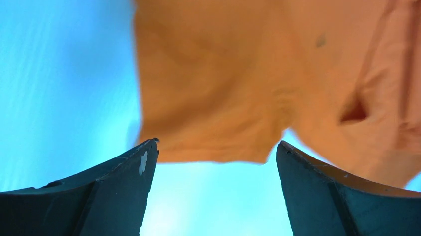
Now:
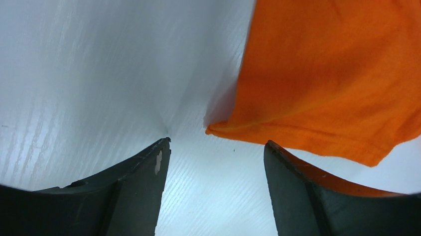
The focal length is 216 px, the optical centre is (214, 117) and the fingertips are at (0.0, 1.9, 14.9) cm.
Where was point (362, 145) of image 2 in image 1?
[250, 150]
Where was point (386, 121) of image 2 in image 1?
[260, 131]
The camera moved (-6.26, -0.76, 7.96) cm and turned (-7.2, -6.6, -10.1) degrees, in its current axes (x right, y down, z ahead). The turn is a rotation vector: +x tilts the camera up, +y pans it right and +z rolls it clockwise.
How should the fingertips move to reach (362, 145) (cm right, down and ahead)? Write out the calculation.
Same point in image 1: (250, 150)
Lens distortion: small
Corrected for the turn = (250, 150) rotated by (7.2, 6.6, 10.1) degrees = (271, 131)
Parallax in x = 271 − 362 = -91 px
Pixels from centre = 271 − 214 = 57 px
Depth = (focal length × move right − pixels from centre × move ahead) / parallax = (216 × (-6.26) − 57 × 7.96) / (-91) = (-1352.16 − 453.72) / (-91) = -1805.88 / (-91) = 19.8 cm
Right of the camera ≈ 13.8 cm
Down from the camera ≈ 2.6 cm
From the fingertips = (right, down, depth) − fingertips = (13.8, 2.6, 19.8) − (0.0, 1.9, 14.9) = (13.8, 0.7, 4.9) cm
Between the fingers? no
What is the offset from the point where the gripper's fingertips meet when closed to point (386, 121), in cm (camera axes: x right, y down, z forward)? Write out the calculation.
Same point in image 1: (260, 131)
Lens distortion: small
Corrected for the turn = (260, 131) rotated by (7.2, 6.6, 10.1) degrees = (286, 114)
Parallax in x = 286 − 386 = -100 px
Pixels from centre = 286 − 214 = 72 px
Depth = (focal length × move right − pixels from centre × move ahead) / parallax = (216 × (-6.26) − 72 × 7.96) / (-100) = (-1352.16 − 573.12) / (-100) = -1925.28 / (-100) = 19.3 cm
Right of the camera ≈ 15.6 cm
Down from the camera ≈ 0.4 cm
From the fingertips = (right, down, depth) − fingertips = (15.6, 0.4, 19.3) − (0.0, 1.9, 14.9) = (15.6, -1.5, 4.4) cm
Between the fingers? no
